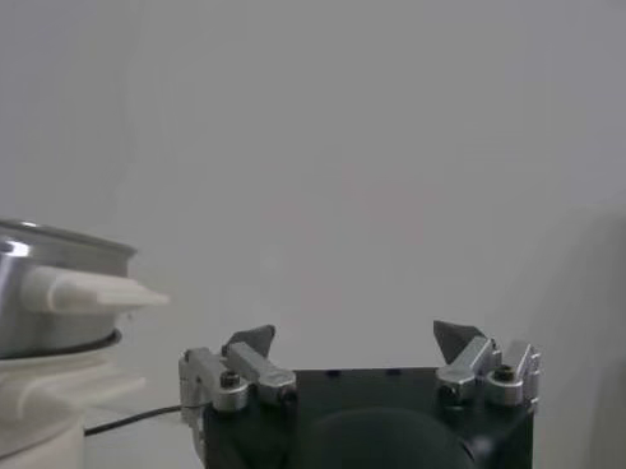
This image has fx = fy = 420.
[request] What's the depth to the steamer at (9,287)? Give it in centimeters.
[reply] It's roughly 24.0 centimeters from the lens.
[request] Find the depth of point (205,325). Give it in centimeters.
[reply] 62.8 centimeters, roughly.
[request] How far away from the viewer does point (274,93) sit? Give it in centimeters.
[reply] 67.9 centimeters.
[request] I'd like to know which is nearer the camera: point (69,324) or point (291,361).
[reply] The nearer one is point (69,324).
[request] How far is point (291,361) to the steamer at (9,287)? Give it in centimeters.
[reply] Just about 43.5 centimeters.
